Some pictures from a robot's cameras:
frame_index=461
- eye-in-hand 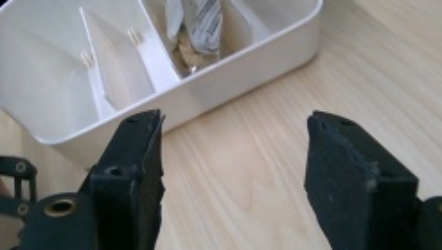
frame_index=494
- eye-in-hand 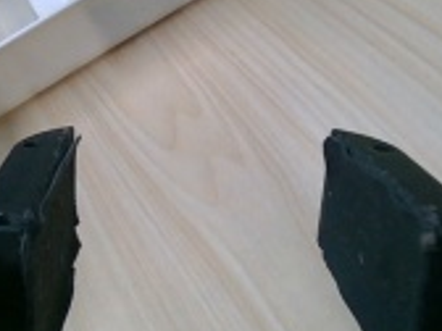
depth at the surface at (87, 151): 0.297 metres
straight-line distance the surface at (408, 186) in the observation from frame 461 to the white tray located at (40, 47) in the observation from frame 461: 0.341 metres
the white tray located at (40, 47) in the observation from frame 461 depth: 0.340 metres
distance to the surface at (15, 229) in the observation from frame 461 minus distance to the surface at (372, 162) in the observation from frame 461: 0.212 metres
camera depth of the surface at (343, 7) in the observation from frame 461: 0.339 metres
